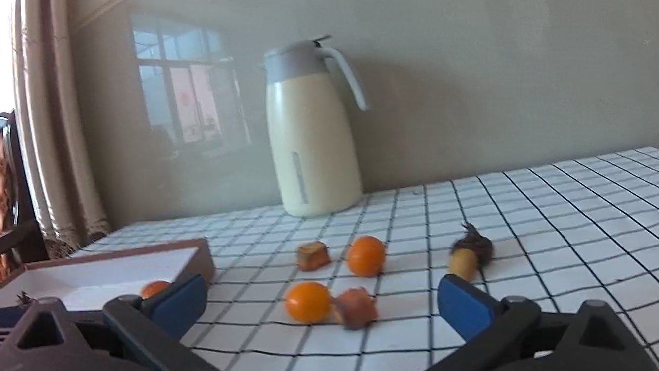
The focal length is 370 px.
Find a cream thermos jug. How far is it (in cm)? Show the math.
Position in the image: (312, 144)
Edge pixels: (303, 41), (334, 211)
Apparent size = √((334 - 303)² + (211 - 41)²) = 173 px
Actual size ≈ 26.0 cm
Distance = focal length × actual size / apparent size = 370 × 26.0 / 173 = 55.6 cm
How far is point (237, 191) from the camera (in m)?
0.72
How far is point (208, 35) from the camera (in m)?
0.67
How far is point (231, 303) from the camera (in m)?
0.34
